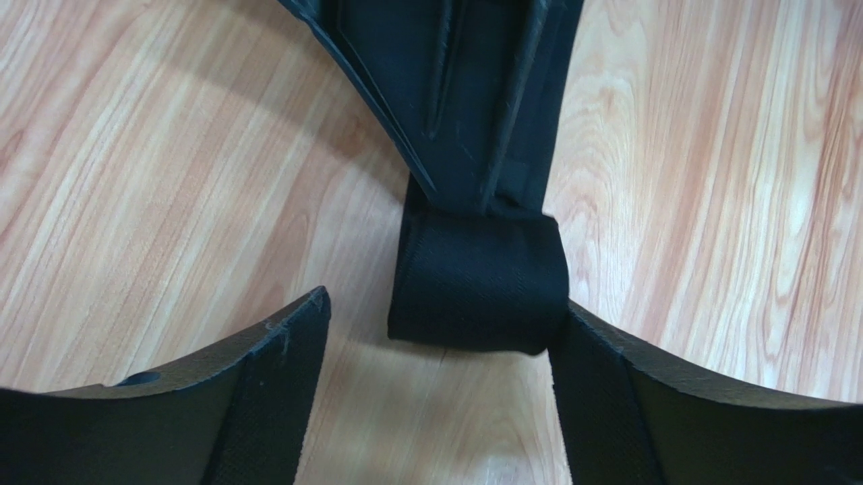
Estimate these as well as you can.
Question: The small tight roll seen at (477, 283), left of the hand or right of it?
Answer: right

